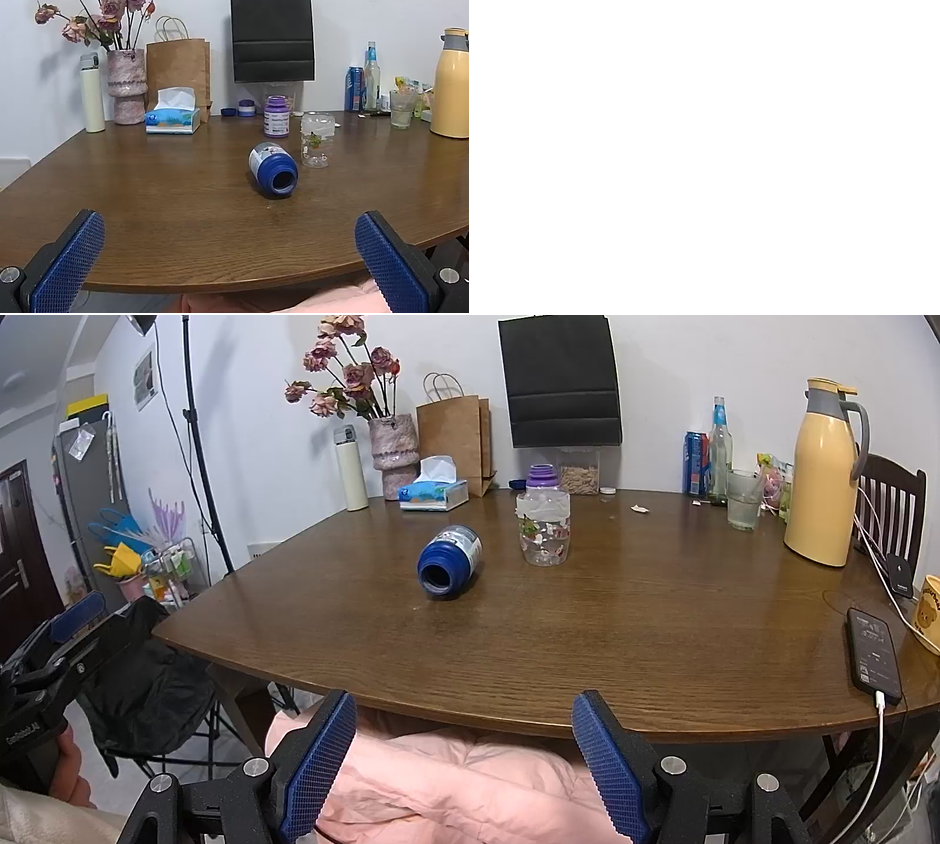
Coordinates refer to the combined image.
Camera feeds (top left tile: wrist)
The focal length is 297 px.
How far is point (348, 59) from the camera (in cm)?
104.0
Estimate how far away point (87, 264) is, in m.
0.09
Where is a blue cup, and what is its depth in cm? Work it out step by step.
Position in the image: (273, 173)
Endpoints: (254, 180), (294, 159)
Apparent span = sqrt((294 - 254)**2 + (180 - 159)**2) = 45 px
Actual span ~ 6.7 cm
Depth = focal length * actual span / apparent span = 297 * 6.7 / 45 = 44.2 cm
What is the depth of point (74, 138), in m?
0.77
